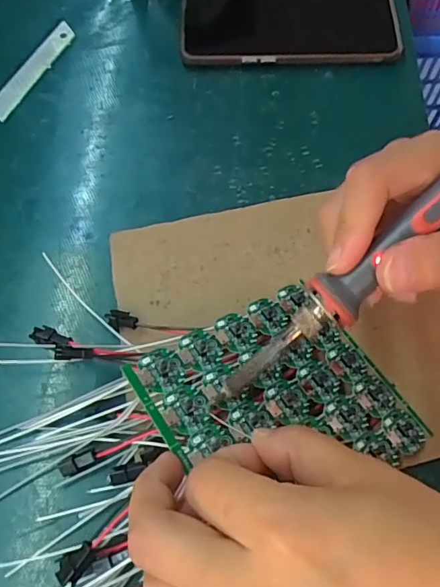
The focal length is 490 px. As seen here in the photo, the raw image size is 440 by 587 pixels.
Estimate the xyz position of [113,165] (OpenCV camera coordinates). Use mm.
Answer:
(-72, -87, 332)

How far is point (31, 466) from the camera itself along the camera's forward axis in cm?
25.3

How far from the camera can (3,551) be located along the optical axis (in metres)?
0.240

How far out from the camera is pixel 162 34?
0.385 m

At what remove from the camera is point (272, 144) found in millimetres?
333

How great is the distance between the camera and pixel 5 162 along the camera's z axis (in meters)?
0.333

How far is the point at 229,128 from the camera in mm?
340

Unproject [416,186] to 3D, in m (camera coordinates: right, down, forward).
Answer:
(0.085, -0.047, 0.208)

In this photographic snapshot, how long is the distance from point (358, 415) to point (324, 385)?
2.2cm

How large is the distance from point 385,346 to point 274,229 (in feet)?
0.318

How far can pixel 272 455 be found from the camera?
194 mm

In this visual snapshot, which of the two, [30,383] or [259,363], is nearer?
[259,363]

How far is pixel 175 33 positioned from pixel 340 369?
0.295 metres

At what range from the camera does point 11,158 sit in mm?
334

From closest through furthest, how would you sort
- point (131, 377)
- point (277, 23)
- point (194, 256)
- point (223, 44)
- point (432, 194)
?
point (432, 194), point (131, 377), point (194, 256), point (277, 23), point (223, 44)

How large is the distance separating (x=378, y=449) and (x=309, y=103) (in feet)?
0.786

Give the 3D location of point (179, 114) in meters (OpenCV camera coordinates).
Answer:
(-0.028, -0.127, 0.346)

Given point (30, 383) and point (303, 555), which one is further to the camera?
point (30, 383)

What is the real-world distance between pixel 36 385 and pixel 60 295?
0.054 metres

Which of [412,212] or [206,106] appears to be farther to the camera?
[206,106]

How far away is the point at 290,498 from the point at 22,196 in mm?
264

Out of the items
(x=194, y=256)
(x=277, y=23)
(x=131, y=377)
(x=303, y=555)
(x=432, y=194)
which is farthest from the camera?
(x=277, y=23)

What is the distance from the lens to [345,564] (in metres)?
0.136
